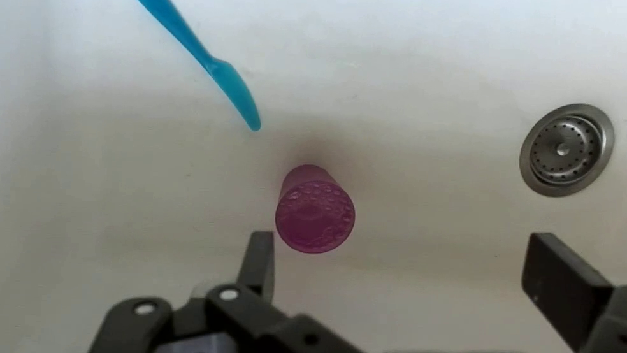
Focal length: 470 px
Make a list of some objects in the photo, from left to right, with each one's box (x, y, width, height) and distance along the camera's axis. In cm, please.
- purple plastic cup: [275, 165, 81, 89], 44.3 cm
- metal sink strainer: [519, 104, 95, 92], 53.5 cm

